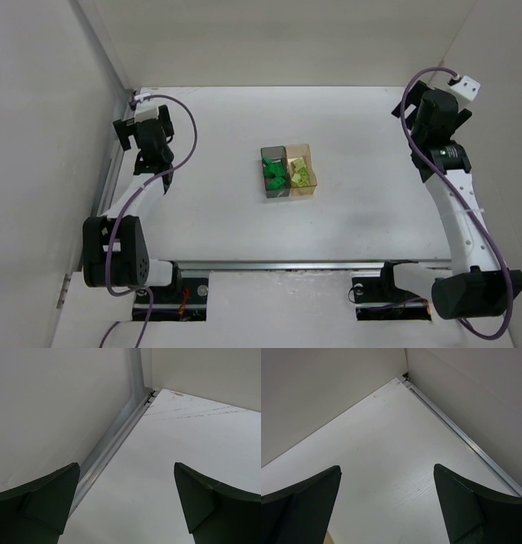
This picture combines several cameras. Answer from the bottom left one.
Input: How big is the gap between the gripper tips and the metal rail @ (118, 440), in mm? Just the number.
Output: 289
